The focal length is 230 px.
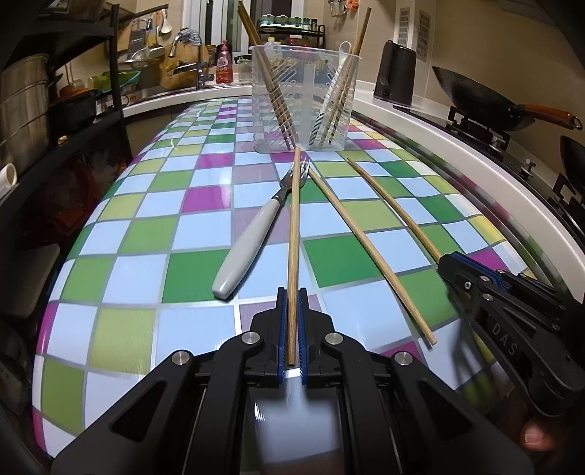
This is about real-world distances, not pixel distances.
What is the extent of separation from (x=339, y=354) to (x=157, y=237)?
0.531 ft

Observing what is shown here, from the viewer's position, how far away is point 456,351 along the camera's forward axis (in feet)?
0.338

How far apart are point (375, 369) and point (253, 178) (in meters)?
0.221

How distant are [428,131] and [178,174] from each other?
417 mm

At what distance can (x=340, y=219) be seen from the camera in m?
0.193

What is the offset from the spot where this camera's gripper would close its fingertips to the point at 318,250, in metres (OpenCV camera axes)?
(0.019, -0.025, 0.033)

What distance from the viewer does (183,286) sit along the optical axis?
0.431 ft

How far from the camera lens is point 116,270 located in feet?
0.429

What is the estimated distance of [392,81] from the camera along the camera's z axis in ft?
1.960

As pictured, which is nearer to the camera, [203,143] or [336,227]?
[336,227]

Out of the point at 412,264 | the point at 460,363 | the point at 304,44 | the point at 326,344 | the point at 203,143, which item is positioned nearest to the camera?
the point at 326,344

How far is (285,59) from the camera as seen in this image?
21.8 centimetres

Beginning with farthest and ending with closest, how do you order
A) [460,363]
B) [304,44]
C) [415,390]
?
[304,44] → [460,363] → [415,390]

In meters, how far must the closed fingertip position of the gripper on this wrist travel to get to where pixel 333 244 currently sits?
0.058

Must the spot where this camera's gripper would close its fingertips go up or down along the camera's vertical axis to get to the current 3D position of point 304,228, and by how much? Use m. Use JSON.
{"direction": "up", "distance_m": 0.042}

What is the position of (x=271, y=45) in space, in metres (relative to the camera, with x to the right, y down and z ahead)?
(-0.026, -0.235, 0.199)

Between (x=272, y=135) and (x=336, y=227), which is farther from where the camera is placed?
(x=272, y=135)

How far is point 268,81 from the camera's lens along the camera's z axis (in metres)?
0.237

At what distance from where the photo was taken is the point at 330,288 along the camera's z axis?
0.140 metres

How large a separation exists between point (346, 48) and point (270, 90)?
140 millimetres

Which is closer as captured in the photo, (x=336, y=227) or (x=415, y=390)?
(x=415, y=390)

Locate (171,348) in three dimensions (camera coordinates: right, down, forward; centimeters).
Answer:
(-6.7, 6.1, 10.0)

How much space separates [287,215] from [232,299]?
9.1 cm

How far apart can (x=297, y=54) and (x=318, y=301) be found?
0.283 m

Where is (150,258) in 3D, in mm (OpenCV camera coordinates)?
(-107, 16, 144)

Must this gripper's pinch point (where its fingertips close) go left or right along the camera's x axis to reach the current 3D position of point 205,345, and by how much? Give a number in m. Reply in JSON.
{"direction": "left", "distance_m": 0.047}

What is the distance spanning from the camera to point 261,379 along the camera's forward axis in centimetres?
6.5
